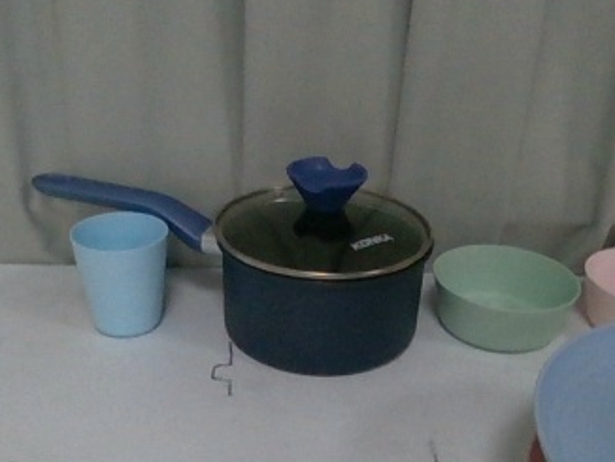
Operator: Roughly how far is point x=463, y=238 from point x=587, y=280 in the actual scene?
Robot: 113 mm
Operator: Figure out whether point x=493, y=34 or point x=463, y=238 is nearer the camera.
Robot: point x=493, y=34
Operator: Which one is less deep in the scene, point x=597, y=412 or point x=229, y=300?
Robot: point x=597, y=412
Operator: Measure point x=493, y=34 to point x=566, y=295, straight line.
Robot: 215 mm
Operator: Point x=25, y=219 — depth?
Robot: 667 mm
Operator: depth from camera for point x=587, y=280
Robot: 650 mm
